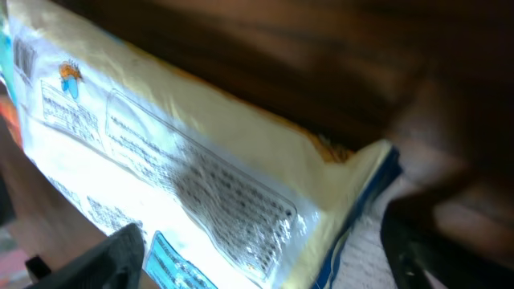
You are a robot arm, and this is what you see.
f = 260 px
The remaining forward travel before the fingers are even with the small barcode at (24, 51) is 2 in.
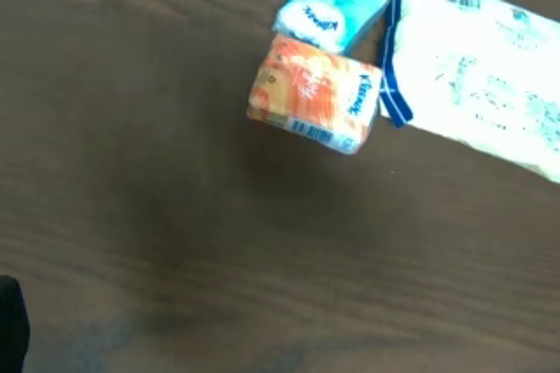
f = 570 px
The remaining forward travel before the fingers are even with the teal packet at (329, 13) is 11 in.
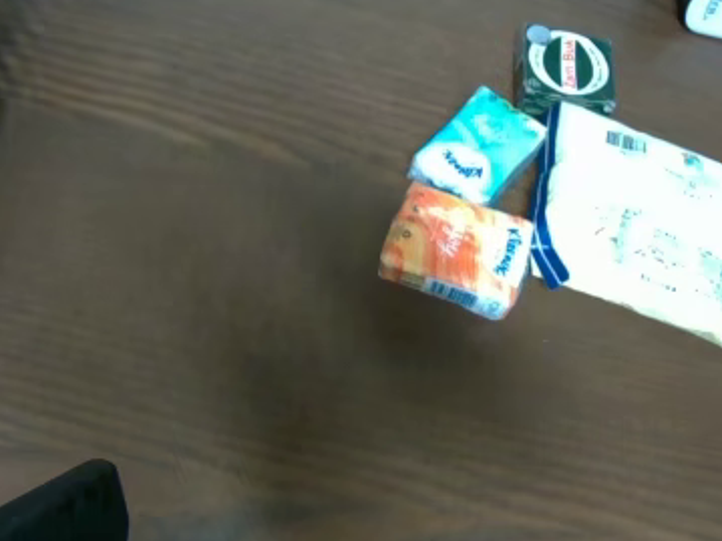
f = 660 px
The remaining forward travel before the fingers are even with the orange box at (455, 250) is 10 in.
